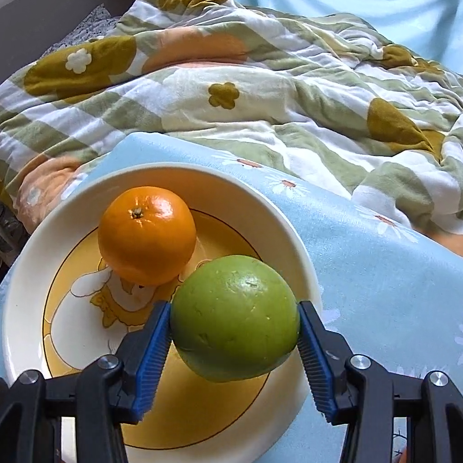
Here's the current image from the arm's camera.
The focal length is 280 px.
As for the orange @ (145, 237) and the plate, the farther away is the plate.
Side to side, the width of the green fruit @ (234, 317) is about 5 centimetres.
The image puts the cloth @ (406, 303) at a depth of 16 centimetres.
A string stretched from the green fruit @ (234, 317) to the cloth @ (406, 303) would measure 14 centimetres.
